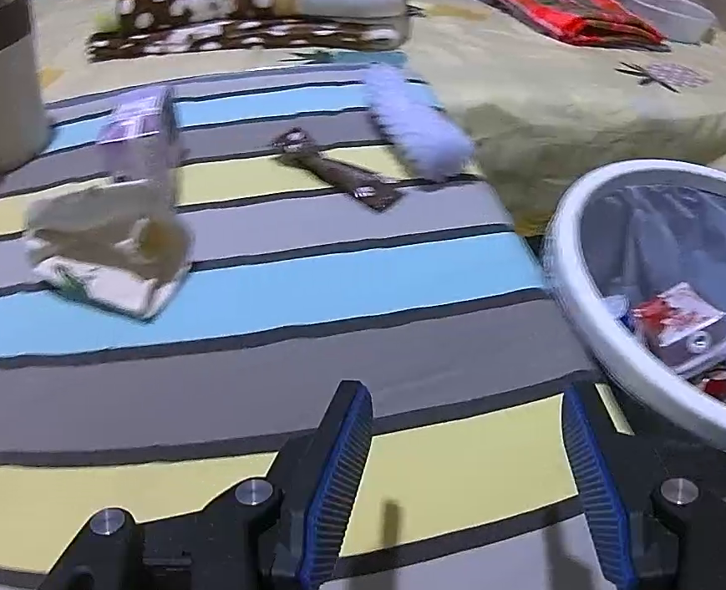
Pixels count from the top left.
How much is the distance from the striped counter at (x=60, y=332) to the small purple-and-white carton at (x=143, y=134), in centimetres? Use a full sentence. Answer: A straight line from the striped counter at (x=60, y=332) to the small purple-and-white carton at (x=143, y=134) would be 11.1 cm long.
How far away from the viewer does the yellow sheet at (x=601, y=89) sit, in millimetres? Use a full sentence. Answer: From the lens, the yellow sheet at (x=601, y=89) is about 601 mm away.
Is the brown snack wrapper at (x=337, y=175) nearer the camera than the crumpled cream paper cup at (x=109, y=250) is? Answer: no
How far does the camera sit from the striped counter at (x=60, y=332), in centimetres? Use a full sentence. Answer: In this image, the depth of the striped counter at (x=60, y=332) is roughly 22.2 cm.
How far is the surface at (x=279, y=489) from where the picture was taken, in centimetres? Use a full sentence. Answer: From the lens, the surface at (x=279, y=489) is about 8.4 cm away.
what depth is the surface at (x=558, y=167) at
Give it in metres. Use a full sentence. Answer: The z-distance from the camera to the surface at (x=558, y=167) is 0.601 m.
